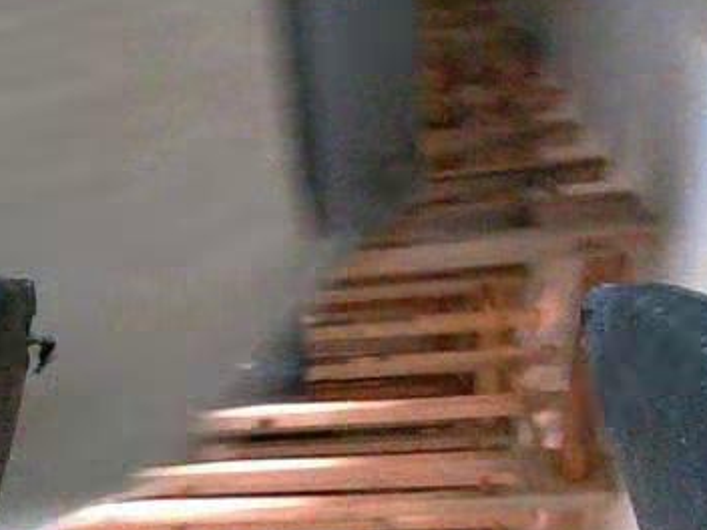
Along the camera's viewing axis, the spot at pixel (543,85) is 535 mm out.
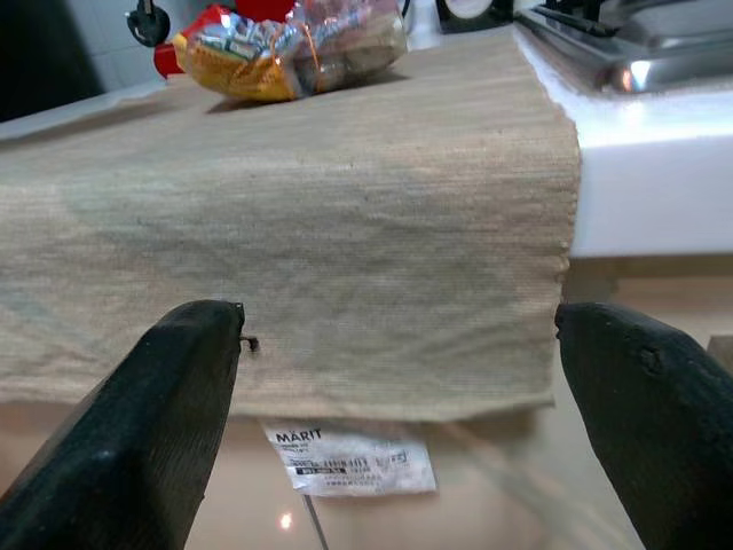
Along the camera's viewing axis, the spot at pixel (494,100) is 167 mm out.
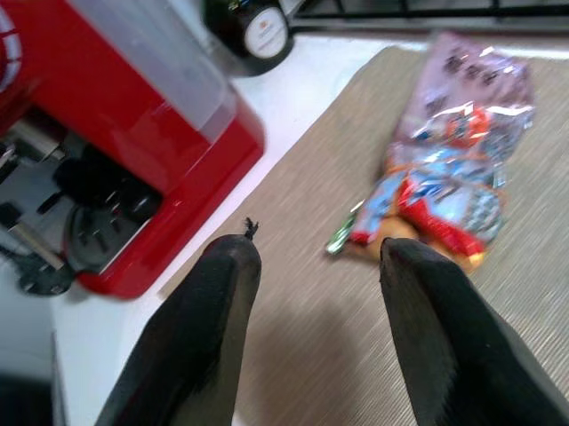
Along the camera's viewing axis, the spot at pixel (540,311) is 175 mm out.
